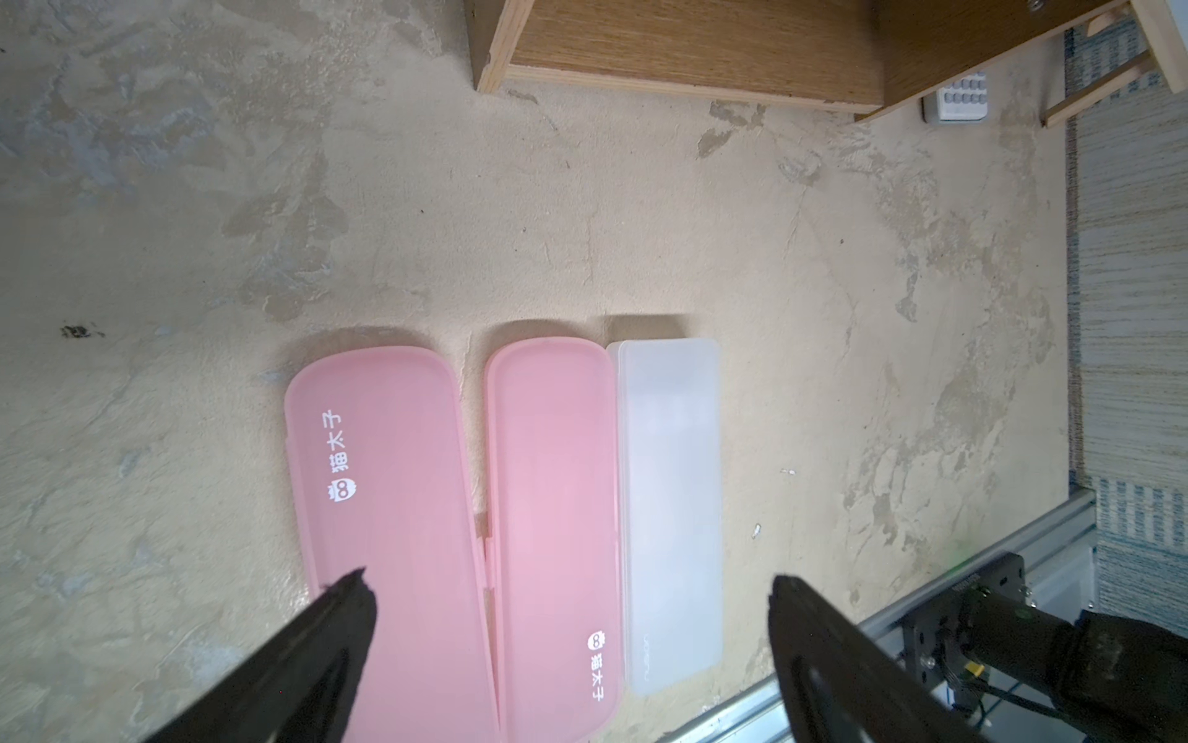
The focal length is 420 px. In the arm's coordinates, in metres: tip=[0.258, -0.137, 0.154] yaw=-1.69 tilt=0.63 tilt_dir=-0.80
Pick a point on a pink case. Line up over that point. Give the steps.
Pink case: pixel (550, 378)
Going straight down, the gripper lands at: (469, 464)
Offset right in the picture ≈ 0.040 m
Offset up in the picture ≈ 0.043 m
Picture right, in the arm's axes = (cos(yaw), sin(yaw)) = (cos(-1.69), sin(-1.69)) = (-0.119, -0.993)
Picture up, in the arm's axes = (-sin(yaw), cos(yaw)) = (0.993, -0.119)
Move = offset right * picture right + offset up * picture up = 0.040 * (-0.119, -0.993) + 0.043 * (0.993, -0.119) = (0.038, -0.045) m
Target = tip + move = (0.258, -0.137) + (0.038, -0.045) = (0.296, -0.182) m
Distance to move = sqrt(0.038^2 + (-0.045)^2) = 0.059 m
Already lined up (within 0.02 m)? 0.059 >= 0.02, so no
